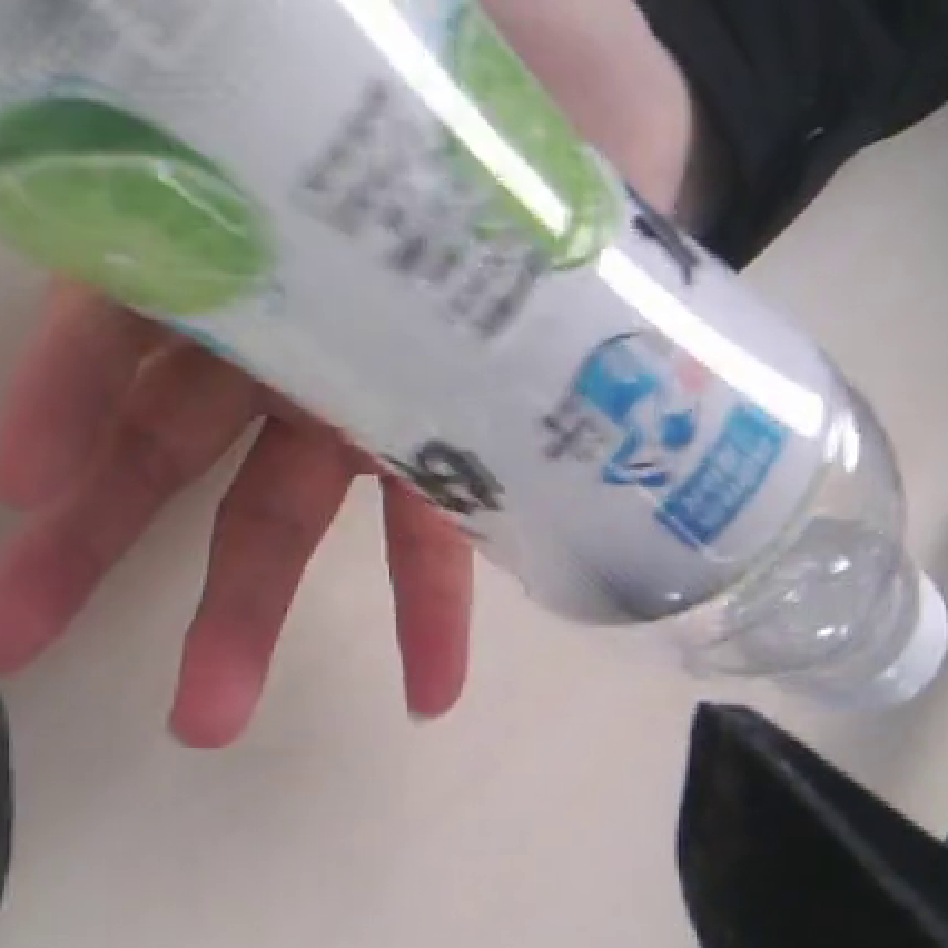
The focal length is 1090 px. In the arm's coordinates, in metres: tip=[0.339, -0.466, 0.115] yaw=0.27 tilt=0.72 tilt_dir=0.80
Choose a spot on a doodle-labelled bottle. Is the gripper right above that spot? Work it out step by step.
Doodle-labelled bottle: at (341, 190)
Where the gripper would land: (29, 653)
Error right in the picture ≈ -0.010 m (measured parallel to the ground, though from here the point appears right of the landing spot)
Error up in the picture ≈ 0.060 m
Picture right, in the arm's axes = (cos(yaw), sin(yaw)) = (cos(0.27), sin(0.27)) = (0.964, 0.267)
Picture up, in the arm's axes = (-sin(yaw), cos(yaw)) = (-0.267, 0.964)
Move = error right · picture right + error up · picture up = -0.010 · (0.964, 0.267) + 0.060 · (-0.267, 0.964) = (-0.026, 0.055) m
New position = tip + move = (0.339, -0.466) + (-0.026, 0.055) = (0.313, -0.411) m
Distance to move = √((-0.026)² + 0.055²) = 0.061 m
Lined up (within 0.02 m)? 0.061 ≥ 0.02, so no
